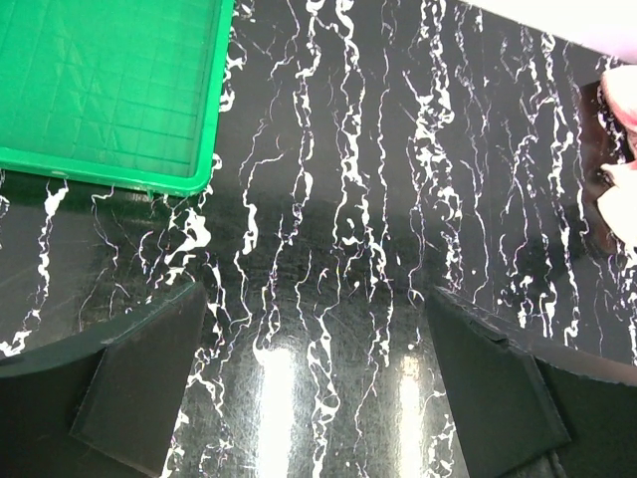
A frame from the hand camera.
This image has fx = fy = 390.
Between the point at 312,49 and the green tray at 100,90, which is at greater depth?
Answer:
the point at 312,49
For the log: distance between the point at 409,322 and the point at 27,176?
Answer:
397mm
